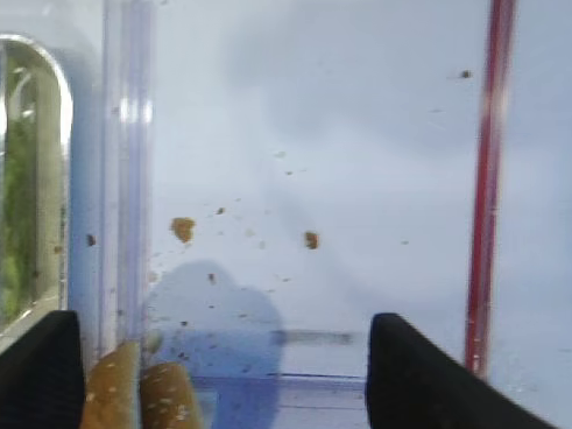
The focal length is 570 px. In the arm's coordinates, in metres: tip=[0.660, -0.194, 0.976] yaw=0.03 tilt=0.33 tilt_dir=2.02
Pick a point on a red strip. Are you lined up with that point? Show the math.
Red strip: pixel (488, 157)
Spot straight below the gripper: (267, 243)
Gap right in the image ≈ 0.101 m
Gap up in the image ≈ 0.043 m
Image right, in the arm's axes = (cos(yaw), sin(yaw)) = (cos(0.03), sin(0.03)) = (1.000, 0.030)
Image up, in the arm's axes = (-sin(yaw), cos(yaw)) = (-0.030, 1.000)
Move = gap right * image right + gap up * image up = 0.101 * (1.000, 0.030) + 0.043 * (-0.030, 1.000) = (0.100, 0.046) m
Target = tip + move = (0.660, -0.194) + (0.100, 0.046) = (0.760, -0.148) m
Distance to move = sqrt(0.100^2 + 0.046^2) = 0.110 m
Lined up (within 0.02 m)? 0.110 >= 0.02, so no
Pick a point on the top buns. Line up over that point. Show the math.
Top buns: pixel (135, 422)
Spot straight below the gripper: (267, 243)
Gap right in the image ≈ -0.041 m
Gap up in the image ≈ -0.051 m
Image right, in the arm's axes = (cos(yaw), sin(yaw)) = (cos(0.03), sin(0.03)) = (1.000, 0.030)
Image up, in the arm's axes = (-sin(yaw), cos(yaw)) = (-0.030, 1.000)
Move = gap right * image right + gap up * image up = -0.041 * (1.000, 0.030) + (-0.051) * (-0.030, 1.000) = (-0.039, -0.052) m
Target = tip + move = (0.660, -0.194) + (-0.039, -0.052) = (0.621, -0.246) m
Distance to move = sqrt((-0.039)^2 + (-0.052)^2) = 0.065 m
Already lined up (within 0.02 m)? 0.065 >= 0.02, so no
